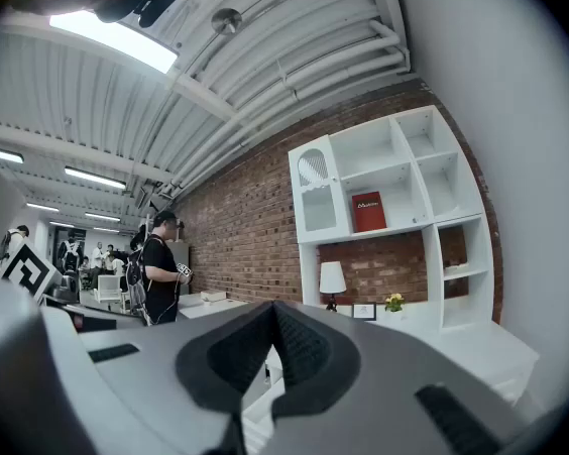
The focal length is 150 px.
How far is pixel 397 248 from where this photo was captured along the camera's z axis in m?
0.884

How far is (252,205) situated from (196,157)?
1.100m

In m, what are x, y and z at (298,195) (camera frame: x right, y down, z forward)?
(0.088, -0.205, 0.961)

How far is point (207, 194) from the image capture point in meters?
2.295

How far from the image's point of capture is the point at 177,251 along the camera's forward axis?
7.053 feet

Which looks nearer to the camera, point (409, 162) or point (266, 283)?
point (409, 162)

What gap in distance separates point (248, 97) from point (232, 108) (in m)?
0.252

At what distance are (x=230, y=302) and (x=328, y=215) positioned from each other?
139.1cm

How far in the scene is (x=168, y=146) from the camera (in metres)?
1.953

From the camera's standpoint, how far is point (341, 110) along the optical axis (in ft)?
4.010

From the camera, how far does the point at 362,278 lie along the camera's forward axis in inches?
38.56

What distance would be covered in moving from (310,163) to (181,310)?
1663 millimetres

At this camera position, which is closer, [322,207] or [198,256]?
[322,207]

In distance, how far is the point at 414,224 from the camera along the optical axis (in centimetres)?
61.7

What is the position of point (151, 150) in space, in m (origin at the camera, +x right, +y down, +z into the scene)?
(-2.263, -1.337, 1.917)

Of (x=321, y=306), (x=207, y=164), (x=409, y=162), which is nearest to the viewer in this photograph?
(x=409, y=162)

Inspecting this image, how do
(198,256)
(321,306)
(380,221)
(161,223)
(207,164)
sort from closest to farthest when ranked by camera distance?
1. (380,221)
2. (321,306)
3. (161,223)
4. (207,164)
5. (198,256)

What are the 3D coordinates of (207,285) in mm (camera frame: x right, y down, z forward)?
(-1107, 841, 1976)

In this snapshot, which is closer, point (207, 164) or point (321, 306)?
point (321, 306)

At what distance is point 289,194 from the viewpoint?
1.407m

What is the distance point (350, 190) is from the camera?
96.8cm

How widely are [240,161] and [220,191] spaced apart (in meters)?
0.523

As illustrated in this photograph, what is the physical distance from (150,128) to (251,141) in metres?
1.569
